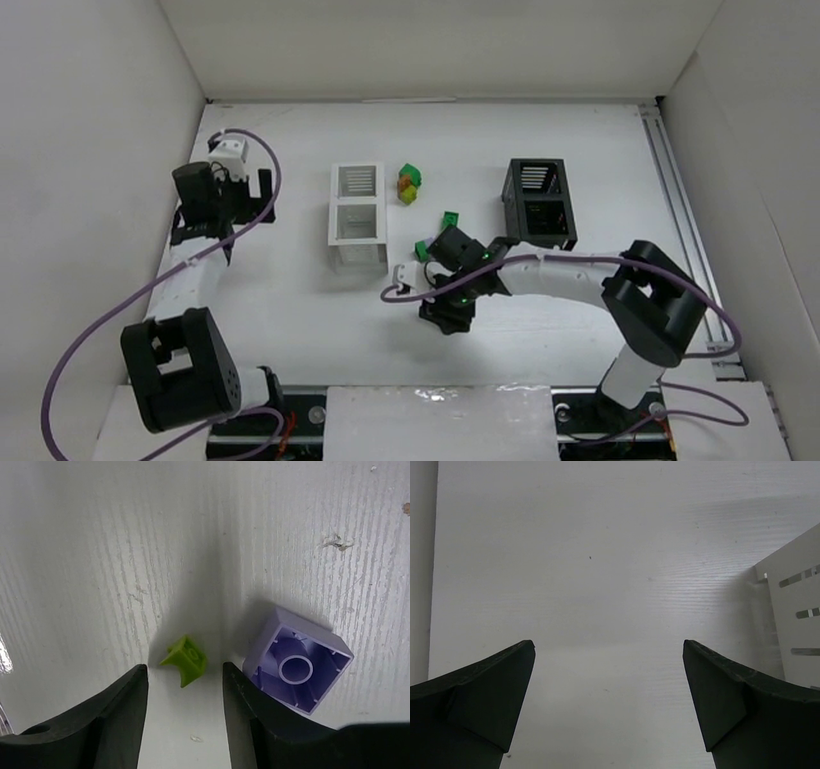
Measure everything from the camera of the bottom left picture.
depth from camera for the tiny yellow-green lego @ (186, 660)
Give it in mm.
142 millimetres
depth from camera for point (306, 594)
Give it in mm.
131 millimetres
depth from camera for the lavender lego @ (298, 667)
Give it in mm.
128 millimetres
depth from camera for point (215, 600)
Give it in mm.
137 millimetres
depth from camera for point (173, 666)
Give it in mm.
151 millimetres
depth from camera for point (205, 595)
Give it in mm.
137 millimetres
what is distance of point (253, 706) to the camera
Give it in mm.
90 millimetres
